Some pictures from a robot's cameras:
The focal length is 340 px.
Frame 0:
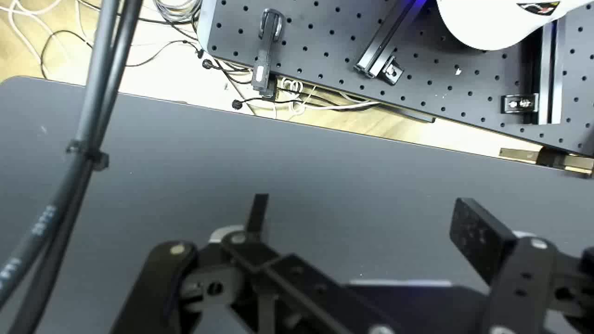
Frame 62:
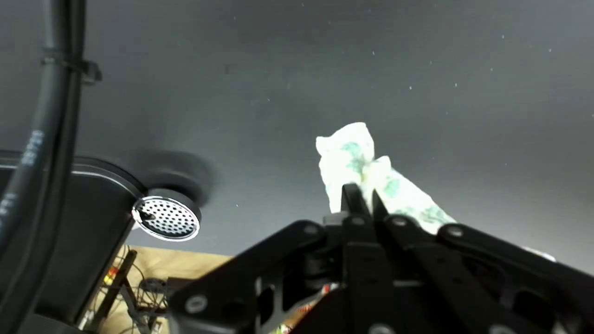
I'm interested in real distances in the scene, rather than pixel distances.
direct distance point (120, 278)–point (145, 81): 1.68 m
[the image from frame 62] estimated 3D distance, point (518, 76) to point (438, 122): 0.09 m
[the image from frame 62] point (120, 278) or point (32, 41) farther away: point (120, 278)
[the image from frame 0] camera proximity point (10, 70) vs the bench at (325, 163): the bench at (325, 163)
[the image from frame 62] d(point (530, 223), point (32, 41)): 0.66 m
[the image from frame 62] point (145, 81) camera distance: 0.37 m
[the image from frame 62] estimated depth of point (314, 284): 0.12 m
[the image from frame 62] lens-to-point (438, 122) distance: 0.39 m
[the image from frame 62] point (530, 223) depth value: 0.49 m
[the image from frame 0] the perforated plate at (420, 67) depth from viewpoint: 0.49 m
